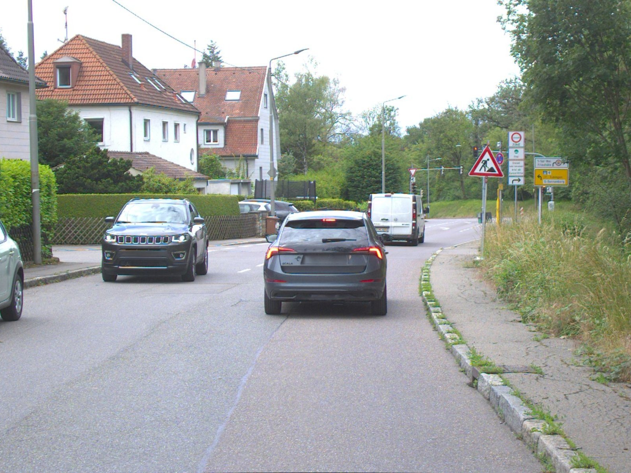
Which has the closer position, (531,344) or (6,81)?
(531,344)

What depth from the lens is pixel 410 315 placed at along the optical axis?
63.6 feet

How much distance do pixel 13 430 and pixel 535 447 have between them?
3.54 meters

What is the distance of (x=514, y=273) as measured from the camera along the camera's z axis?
24.0 meters

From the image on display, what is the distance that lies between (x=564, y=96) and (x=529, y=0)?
121 inches

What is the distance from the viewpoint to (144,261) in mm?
25712

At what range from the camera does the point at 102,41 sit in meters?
77.8

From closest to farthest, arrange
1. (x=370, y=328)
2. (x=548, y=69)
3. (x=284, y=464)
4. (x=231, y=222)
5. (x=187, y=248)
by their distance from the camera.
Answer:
(x=284, y=464) < (x=370, y=328) < (x=187, y=248) < (x=548, y=69) < (x=231, y=222)

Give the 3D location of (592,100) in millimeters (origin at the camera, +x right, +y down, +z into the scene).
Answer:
(8272, -4026, 40316)

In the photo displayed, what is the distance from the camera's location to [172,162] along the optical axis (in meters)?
68.1

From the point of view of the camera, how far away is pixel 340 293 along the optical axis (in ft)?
58.1

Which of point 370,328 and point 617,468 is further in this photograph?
point 370,328

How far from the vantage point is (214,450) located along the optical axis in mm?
8682

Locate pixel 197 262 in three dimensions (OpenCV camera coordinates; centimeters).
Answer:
(-228, 50, 2614)

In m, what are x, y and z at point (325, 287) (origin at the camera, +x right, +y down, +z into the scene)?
(0.13, 0.66, 17.75)

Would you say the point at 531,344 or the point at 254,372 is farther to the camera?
the point at 531,344

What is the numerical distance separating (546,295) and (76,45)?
61.8 metres

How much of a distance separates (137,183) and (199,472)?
163ft

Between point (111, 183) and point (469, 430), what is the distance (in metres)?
48.4

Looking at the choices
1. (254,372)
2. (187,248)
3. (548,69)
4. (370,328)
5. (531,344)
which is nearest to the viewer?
(254,372)

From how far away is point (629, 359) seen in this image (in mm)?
11187

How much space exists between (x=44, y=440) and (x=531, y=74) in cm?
3137

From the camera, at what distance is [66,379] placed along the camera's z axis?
39.1ft
